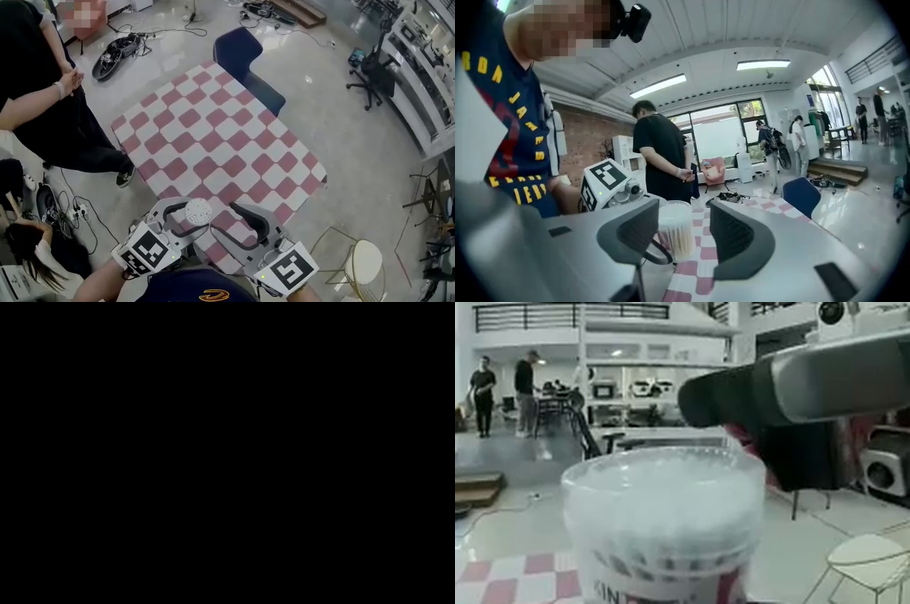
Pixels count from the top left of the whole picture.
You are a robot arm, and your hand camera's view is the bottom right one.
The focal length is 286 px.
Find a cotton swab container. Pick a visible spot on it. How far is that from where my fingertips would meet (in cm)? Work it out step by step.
Where the fingertips would meet: pixel (686, 603), depth ≈ 11.0 cm
Cotton swab container: pixel (663, 561), depth ≈ 6.4 cm
Forward = object depth - fingertip depth = 6.4 - 11.0 = -4.6 cm
Right of the fingertips ≈ -0.9 cm
Down from the fingertips ≈ -3.3 cm
Distance = √(forward² + right² + down²) = √((-4.6)² + (-0.9)² + (-3.3)²) = 5.7 cm
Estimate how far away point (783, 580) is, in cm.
176.5
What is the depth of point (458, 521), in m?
2.344
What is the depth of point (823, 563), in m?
1.914
